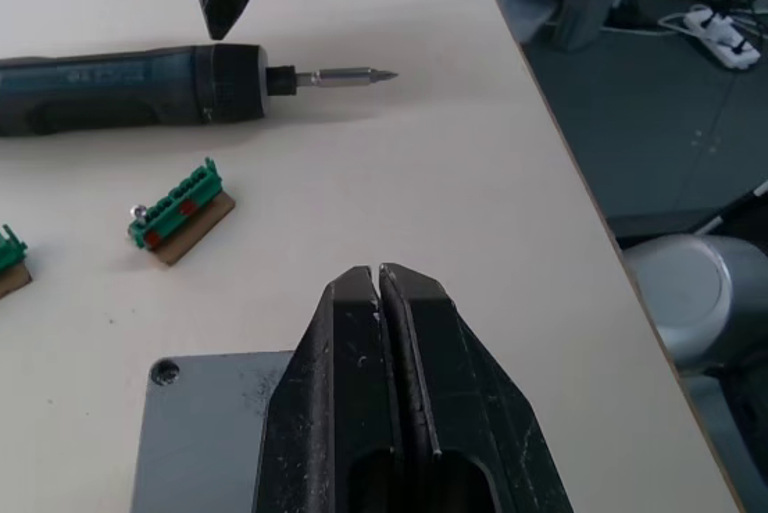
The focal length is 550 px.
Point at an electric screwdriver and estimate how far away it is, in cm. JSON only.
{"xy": [220, 81], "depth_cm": 25.2}
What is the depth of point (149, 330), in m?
0.217
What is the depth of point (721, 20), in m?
1.379
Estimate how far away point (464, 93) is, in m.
0.290
